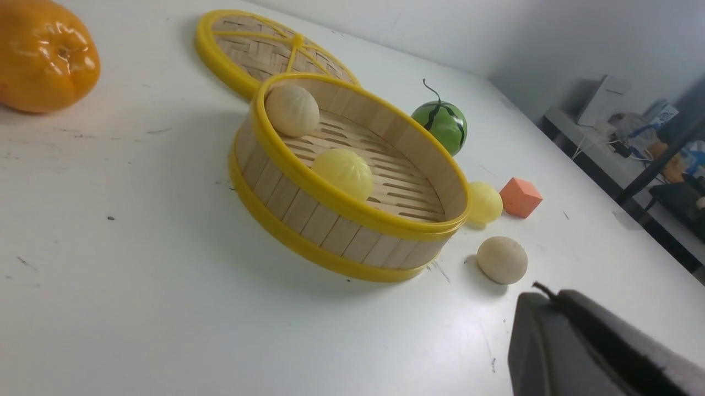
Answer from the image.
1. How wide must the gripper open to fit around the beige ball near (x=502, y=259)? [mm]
49 mm
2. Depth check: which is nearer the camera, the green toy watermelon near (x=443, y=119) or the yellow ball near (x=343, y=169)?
the yellow ball
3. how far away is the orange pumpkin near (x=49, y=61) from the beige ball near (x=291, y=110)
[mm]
186 mm
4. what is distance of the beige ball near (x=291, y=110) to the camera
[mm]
446 mm
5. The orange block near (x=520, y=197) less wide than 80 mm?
yep
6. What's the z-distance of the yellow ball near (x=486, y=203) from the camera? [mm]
557 mm
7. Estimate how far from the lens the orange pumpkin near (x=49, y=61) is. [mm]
330 mm
